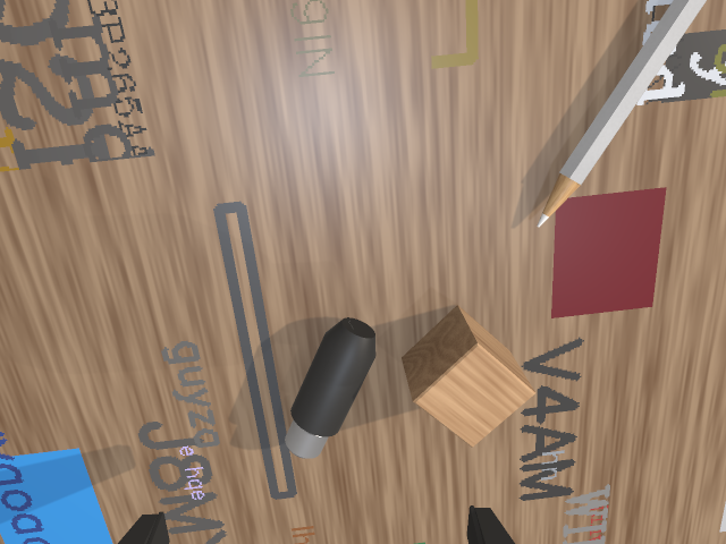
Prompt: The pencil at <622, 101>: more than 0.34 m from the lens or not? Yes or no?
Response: no

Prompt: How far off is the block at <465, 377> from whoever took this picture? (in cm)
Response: 17.2 cm

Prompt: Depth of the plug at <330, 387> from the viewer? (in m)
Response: 0.181 m

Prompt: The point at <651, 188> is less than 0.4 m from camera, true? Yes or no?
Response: yes

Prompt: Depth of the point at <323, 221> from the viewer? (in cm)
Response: 17.9 cm

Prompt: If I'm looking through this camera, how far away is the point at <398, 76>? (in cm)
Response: 16.4 cm

